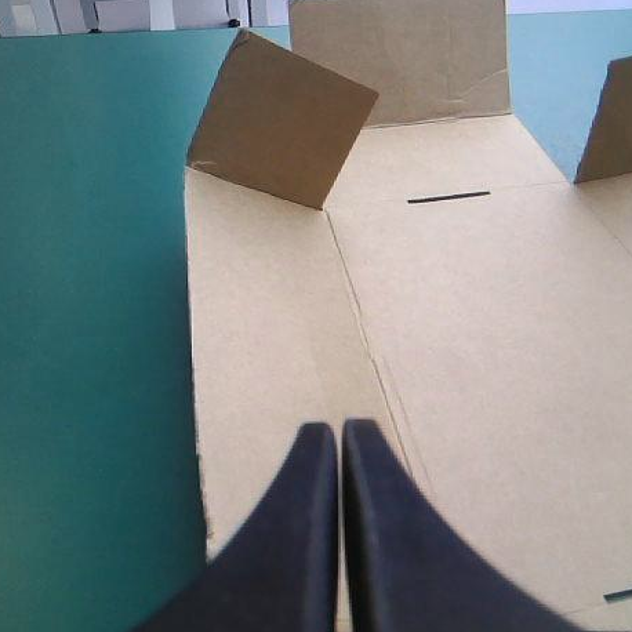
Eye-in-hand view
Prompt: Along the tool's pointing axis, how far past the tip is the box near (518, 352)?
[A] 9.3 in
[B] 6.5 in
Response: A

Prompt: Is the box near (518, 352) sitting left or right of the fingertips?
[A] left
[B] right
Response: B

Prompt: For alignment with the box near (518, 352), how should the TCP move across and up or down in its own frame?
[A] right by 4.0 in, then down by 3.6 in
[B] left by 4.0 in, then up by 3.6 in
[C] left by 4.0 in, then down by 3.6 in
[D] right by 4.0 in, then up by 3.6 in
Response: A

